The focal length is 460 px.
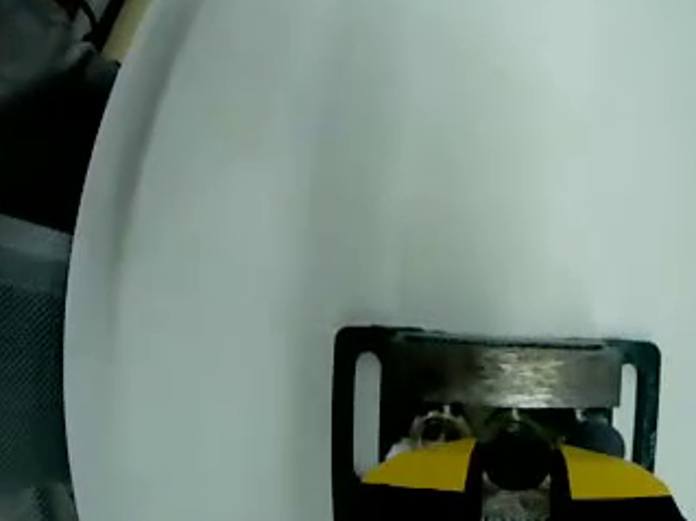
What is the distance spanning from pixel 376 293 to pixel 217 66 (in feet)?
0.507

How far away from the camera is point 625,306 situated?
16.7 centimetres

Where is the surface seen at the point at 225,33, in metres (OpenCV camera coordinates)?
(-0.080, -0.125, 0.242)

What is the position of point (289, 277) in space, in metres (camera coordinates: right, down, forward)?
(-0.027, 0.008, 0.207)

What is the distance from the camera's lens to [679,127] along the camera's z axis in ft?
0.556

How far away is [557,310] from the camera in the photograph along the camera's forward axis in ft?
0.574

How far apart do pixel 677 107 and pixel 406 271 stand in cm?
15.2

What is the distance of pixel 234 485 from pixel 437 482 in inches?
6.03

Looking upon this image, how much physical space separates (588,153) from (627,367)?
96mm

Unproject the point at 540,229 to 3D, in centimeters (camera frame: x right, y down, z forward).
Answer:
(8.0, -1.2, 18.2)

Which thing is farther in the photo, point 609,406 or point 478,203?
point 478,203

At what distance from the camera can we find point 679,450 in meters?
0.151

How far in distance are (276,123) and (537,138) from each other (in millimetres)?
126

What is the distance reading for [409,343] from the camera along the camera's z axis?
0.147 metres

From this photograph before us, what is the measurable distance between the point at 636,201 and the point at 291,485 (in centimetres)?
20.1

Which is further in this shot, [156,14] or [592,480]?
[156,14]

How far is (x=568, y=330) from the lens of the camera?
0.173 m

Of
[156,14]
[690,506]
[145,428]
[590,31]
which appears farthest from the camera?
[156,14]

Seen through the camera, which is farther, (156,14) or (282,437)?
(156,14)

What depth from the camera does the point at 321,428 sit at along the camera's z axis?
19.4cm

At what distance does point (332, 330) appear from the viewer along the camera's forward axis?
198 mm

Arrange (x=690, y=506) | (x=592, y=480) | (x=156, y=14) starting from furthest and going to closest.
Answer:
(x=156, y=14) → (x=690, y=506) → (x=592, y=480)

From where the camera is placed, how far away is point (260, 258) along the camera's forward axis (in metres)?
0.212
